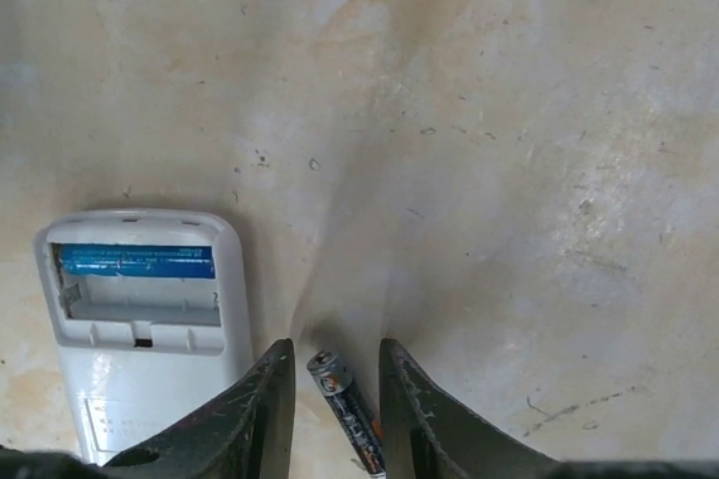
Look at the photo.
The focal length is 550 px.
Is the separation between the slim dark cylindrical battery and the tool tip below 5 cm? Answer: Yes.
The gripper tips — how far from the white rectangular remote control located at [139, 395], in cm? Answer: 5.5
